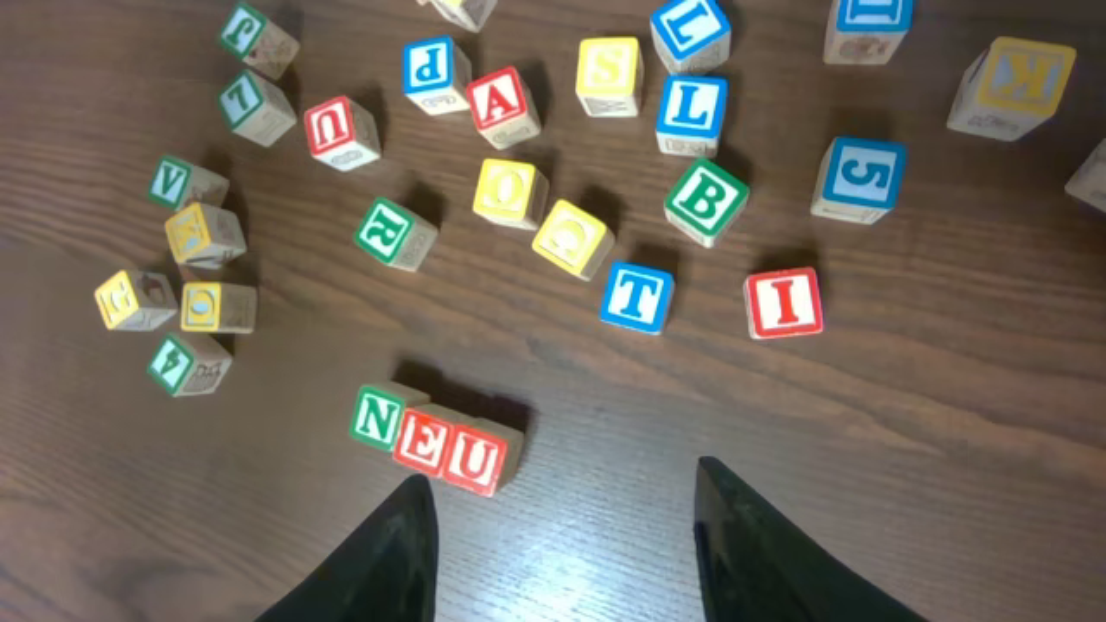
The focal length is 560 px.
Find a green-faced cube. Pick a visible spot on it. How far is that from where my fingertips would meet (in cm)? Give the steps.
Where the fingertips would meet: at (546, 514), depth ≈ 9.5 cm
Green-faced cube: at (709, 197), depth ≈ 26.7 cm
Forward = object depth − fingertip depth = 26.7 − 9.5 = 17.2 cm
Right of the fingertips ≈ 7.7 cm
Down from the fingertips ≈ -8.7 cm
Total distance = √(forward² + right² + down²) = √(17.2² + 7.7² + (-8.7)²) = 20.8 cm
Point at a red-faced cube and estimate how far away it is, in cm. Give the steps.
Position in the image: (781, 292)
Edges: (746, 309), (820, 299)
Size in the image = √((820 − 746)² + (309 − 299)²) = 75 px
Real size ≈ 3.2 cm
Depth = focal length × real size ÷ size in the image = 560 × 3.2 ÷ 75 = 23.9 cm
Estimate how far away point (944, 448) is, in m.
0.258
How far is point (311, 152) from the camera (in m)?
0.330
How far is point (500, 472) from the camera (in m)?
0.287
